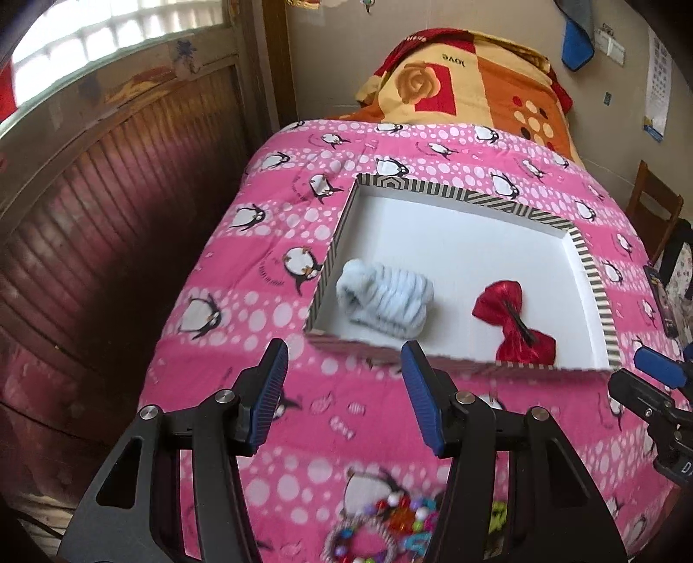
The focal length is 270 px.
In a left-right flipped copy of this picture, which side would the pale blue fluffy scrunchie @ (386,299) be on relative to the red bow hair clip @ (513,321), left or right?
right
Sliding the red bow hair clip @ (513,321) away from the pale blue fluffy scrunchie @ (386,299)? Push it right or left, as the camera sees it?
right
